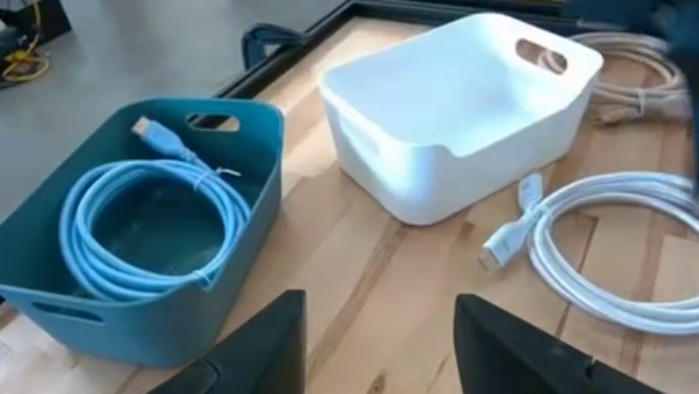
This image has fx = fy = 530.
- direct distance the surface at [51, 287]–the surface at [637, 114]: 50.5 cm.
- the surface at [10, 381] depth value: 32.6 cm.
- the surface at [556, 129] distance from viewpoint: 43.1 cm.
- depth reading for the surface at [100, 90]: 277.8 cm.
- dist the surface at [523, 240] to the surface at [556, 129]: 10.7 cm.
